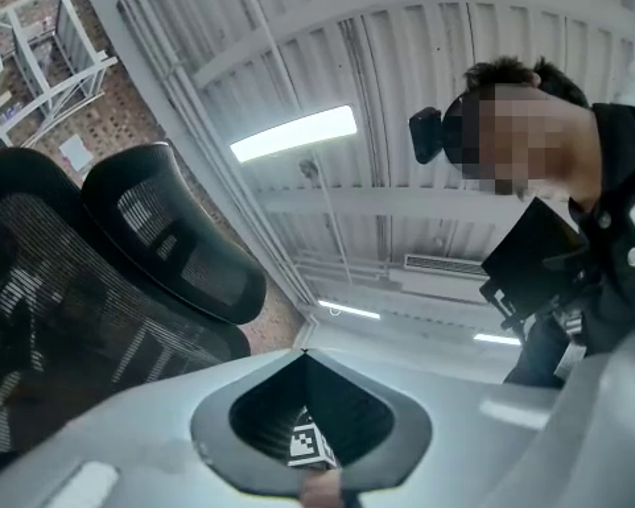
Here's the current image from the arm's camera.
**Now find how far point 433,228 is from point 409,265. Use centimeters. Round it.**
52 cm

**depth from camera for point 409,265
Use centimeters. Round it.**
236 cm

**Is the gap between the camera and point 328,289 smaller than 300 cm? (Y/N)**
N

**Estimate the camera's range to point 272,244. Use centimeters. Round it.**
301 cm

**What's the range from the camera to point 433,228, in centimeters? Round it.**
215 cm

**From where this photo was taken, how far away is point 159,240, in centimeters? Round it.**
21 cm

